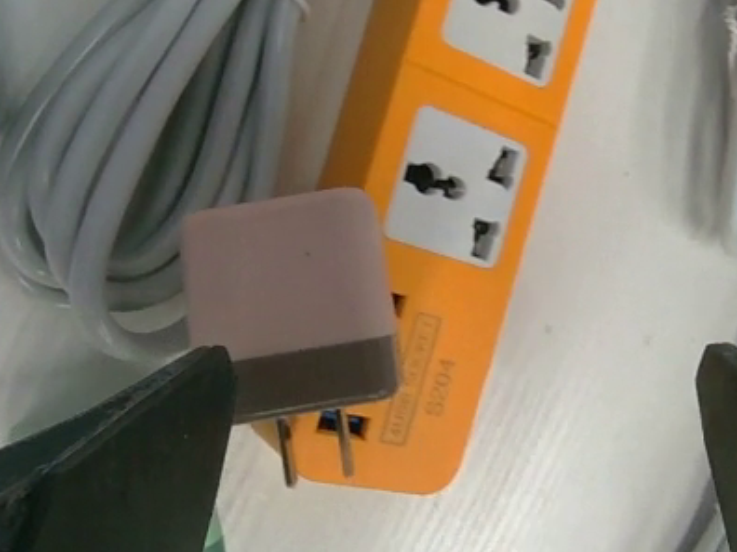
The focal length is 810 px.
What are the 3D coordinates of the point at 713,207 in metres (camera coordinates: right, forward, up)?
(0.124, 0.274, 0.025)

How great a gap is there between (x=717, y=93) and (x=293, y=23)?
6.28 inches

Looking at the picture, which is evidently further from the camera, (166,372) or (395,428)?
(395,428)

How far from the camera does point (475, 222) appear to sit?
0.209 m

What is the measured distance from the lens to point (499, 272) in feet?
0.684

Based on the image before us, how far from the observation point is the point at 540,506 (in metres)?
0.260

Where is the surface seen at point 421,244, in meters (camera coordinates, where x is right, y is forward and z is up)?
(0.014, 0.199, 0.008)

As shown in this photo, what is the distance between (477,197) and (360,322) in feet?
0.188

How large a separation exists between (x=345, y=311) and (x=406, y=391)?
0.155 feet

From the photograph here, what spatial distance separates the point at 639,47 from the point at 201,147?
14.7 centimetres

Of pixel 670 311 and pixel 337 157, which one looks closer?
pixel 337 157

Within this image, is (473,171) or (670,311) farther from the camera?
(670,311)

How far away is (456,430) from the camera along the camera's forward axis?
21.0 centimetres

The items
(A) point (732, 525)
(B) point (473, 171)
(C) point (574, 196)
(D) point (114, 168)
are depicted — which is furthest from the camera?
(C) point (574, 196)

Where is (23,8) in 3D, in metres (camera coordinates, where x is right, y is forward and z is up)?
(-0.074, 0.185, 0.059)

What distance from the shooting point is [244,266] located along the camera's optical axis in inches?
6.53

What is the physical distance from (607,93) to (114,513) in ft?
0.661

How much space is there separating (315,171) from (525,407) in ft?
0.333

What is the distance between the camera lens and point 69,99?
0.584 ft

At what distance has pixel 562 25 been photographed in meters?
0.206

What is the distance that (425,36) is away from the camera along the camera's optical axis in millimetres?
191

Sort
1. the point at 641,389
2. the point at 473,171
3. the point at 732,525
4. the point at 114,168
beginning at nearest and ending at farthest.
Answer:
the point at 732,525 < the point at 114,168 < the point at 473,171 < the point at 641,389

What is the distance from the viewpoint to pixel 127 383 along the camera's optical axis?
0.205 metres
